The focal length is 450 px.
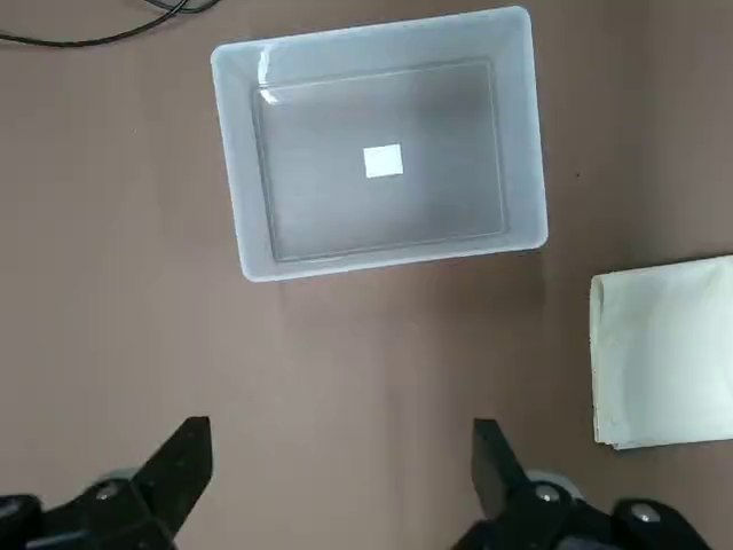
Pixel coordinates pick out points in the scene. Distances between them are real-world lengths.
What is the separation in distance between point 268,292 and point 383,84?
0.297 m

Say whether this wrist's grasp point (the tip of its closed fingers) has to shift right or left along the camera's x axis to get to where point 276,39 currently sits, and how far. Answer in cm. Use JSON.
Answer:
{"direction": "left", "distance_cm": 8.5}

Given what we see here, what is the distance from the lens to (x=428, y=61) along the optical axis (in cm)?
53.5

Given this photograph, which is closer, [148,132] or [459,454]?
[148,132]

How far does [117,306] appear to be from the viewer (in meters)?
0.574

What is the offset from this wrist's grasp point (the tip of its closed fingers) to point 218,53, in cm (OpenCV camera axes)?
(-14.5, -28.3, 29.3)

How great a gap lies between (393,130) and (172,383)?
435mm

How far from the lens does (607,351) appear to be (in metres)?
0.562

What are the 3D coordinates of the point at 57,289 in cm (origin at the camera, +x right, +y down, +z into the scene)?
(-40.4, 1.0, 57.2)

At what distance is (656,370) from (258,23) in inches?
25.97

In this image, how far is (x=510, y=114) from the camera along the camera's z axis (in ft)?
1.672

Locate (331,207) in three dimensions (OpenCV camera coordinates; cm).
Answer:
(-4.7, -9.3, 56.2)

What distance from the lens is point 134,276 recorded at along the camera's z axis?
1.870 feet

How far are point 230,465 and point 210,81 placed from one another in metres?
0.497

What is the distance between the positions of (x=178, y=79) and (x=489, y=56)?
38.3 cm

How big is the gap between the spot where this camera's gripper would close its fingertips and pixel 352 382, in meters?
0.433

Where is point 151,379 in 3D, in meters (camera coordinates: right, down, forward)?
(-0.286, 0.130, 0.583)

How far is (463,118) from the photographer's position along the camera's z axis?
55.0cm

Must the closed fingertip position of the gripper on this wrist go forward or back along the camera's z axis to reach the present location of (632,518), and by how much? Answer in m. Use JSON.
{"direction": "back", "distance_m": 0.068}

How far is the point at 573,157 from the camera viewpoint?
1.807 feet

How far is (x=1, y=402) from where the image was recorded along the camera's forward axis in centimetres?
58.8

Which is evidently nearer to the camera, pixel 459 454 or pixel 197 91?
pixel 197 91

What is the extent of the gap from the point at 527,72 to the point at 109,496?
0.493 meters

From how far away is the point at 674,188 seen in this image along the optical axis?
1.814ft
